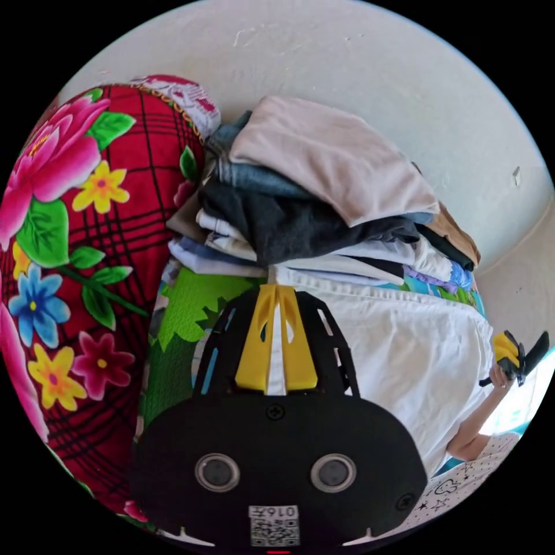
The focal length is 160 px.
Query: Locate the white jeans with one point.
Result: (x=404, y=352)
